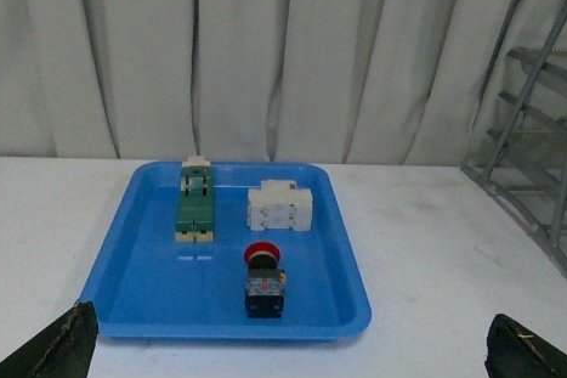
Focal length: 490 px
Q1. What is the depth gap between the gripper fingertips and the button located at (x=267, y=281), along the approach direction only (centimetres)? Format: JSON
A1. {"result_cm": 28.0}

